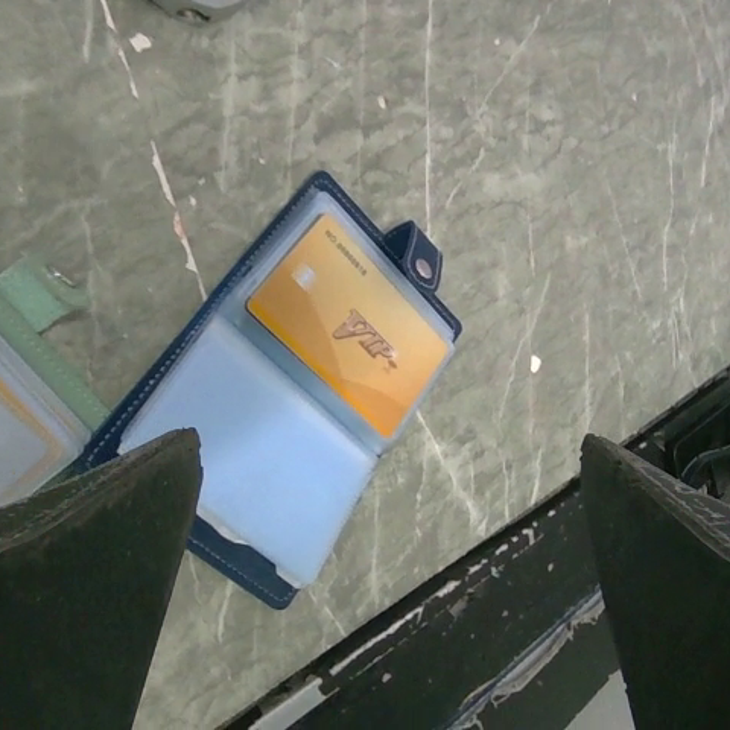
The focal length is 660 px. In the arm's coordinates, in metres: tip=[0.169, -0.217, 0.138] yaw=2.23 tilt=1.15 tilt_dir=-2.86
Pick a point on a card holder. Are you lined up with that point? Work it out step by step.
Card holder: pixel (301, 364)
Spot straight below the gripper: (181, 446)
Offset right in the image ≈ 0.041 m
Offset up in the image ≈ 0.034 m
Image right, in the arm's axes = (cos(yaw), sin(yaw)) = (cos(2.23), sin(2.23)) = (-0.612, 0.790)
Image up, in the arm's axes = (-sin(yaw), cos(yaw)) = (-0.790, -0.612)
Move = offset right × image right + offset up × image up = 0.041 × (-0.612, 0.790) + 0.034 × (-0.790, -0.612) = (-0.052, 0.012) m
New position = tip + move = (0.169, -0.217) + (-0.052, 0.012) = (0.117, -0.205) m
Length of the move = √((-0.052)² + 0.012²) = 0.053 m
Lined up (within 0.02 m)? 0.053 ≥ 0.02, so no
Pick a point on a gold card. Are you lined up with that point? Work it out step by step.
Gold card: pixel (329, 304)
Spot straight below the gripper: (181, 446)
Offset right in the image ≈ 0.051 m
Offset up in the image ≈ 0.059 m
Image right, in the arm's axes = (cos(yaw), sin(yaw)) = (cos(2.23), sin(2.23)) = (-0.612, 0.790)
Image up, in the arm's axes = (-sin(yaw), cos(yaw)) = (-0.790, -0.612)
Move = offset right × image right + offset up × image up = 0.051 × (-0.612, 0.790) + 0.059 × (-0.790, -0.612) = (-0.078, 0.004) m
New position = tip + move = (0.169, -0.217) + (-0.078, 0.004) = (0.091, -0.213) m
Length of the move = √((-0.078)² + 0.004²) = 0.078 m
Lined up (within 0.02 m)? 0.078 ≥ 0.02, so no
